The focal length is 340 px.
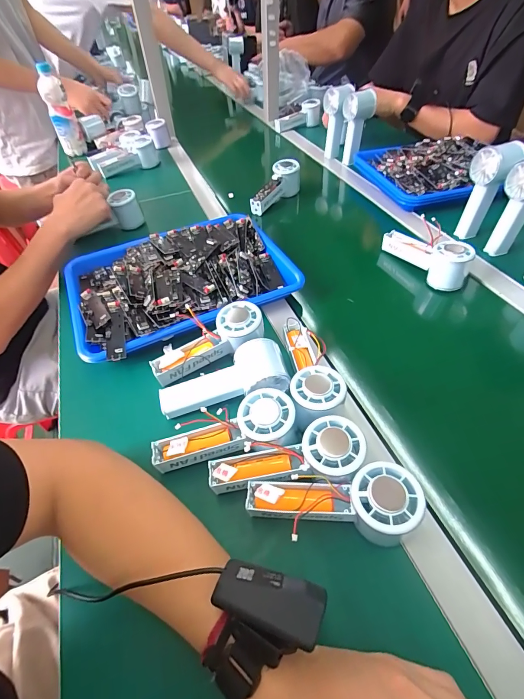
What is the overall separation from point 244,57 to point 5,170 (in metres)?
1.060

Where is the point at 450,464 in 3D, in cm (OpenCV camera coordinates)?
(62.3, 38.1, 113.1)

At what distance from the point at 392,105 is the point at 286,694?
1.136 meters

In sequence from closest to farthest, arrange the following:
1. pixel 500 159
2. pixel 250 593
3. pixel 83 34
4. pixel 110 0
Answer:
pixel 250 593
pixel 500 159
pixel 110 0
pixel 83 34

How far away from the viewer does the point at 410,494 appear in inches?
11.04

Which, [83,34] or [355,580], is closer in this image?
[355,580]

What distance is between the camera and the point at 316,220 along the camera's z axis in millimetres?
1029

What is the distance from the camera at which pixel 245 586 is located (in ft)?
0.728

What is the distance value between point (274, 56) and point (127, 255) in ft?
2.947

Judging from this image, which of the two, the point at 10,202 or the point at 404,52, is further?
the point at 404,52

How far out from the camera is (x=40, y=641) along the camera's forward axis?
0.368m

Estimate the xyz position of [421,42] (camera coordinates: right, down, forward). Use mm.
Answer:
(493, -947, 1055)

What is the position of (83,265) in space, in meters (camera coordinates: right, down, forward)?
(-0.305, -0.143, 0.583)

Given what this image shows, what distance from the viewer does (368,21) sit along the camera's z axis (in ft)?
4.162

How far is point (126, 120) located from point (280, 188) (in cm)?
66.0

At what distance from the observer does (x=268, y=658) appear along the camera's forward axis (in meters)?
0.211

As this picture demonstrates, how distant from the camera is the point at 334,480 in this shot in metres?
0.311

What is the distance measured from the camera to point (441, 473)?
1.151 m

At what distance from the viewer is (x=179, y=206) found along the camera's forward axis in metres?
0.807

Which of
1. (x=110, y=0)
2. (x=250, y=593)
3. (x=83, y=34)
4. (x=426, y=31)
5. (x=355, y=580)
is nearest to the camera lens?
(x=250, y=593)

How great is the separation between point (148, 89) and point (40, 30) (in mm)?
381

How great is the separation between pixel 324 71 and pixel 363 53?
16.2 cm

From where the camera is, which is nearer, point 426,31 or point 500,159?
point 500,159
